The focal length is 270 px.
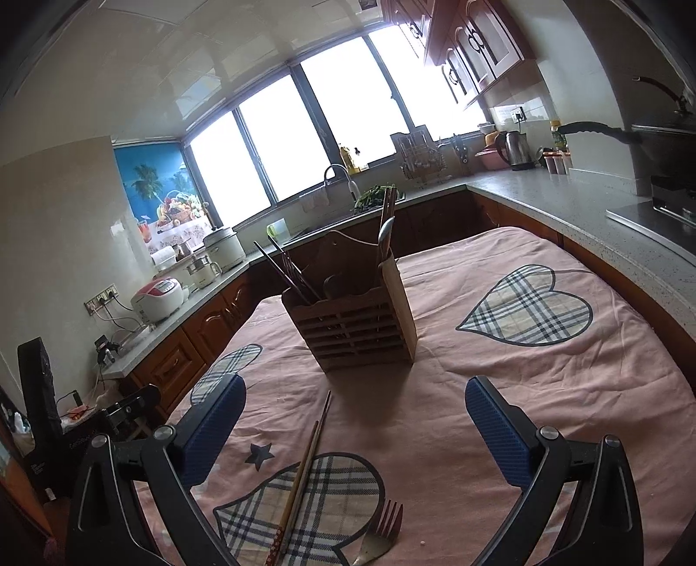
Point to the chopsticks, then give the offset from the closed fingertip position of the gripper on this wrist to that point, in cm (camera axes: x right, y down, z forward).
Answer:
[305, 470], offset (-5.3, 14.7, 11.3)

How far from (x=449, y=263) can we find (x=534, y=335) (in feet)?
1.058

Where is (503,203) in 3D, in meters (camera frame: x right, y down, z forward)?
(0.497, -0.317, 0.750)

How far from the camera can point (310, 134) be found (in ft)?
6.348

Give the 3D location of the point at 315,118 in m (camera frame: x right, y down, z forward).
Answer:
(-0.317, -1.498, 1.848)

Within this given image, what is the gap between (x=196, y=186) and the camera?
220.0 cm

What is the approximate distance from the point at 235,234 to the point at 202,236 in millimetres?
666

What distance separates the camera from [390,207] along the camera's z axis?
317 millimetres

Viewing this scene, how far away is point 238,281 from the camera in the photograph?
1.582 meters

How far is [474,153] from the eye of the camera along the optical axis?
4.916 feet

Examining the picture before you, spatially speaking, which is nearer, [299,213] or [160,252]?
[160,252]

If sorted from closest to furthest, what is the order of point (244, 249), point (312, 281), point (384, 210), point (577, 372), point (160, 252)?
point (577, 372) < point (384, 210) < point (312, 281) < point (160, 252) < point (244, 249)

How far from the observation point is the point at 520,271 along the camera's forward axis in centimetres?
40.4

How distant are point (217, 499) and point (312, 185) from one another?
7.455 ft

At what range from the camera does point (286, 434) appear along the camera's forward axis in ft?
0.998

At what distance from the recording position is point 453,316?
15.61 inches

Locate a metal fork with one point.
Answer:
[383,531]

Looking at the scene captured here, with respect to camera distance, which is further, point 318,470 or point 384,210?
point 384,210

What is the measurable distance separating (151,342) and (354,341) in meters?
1.041
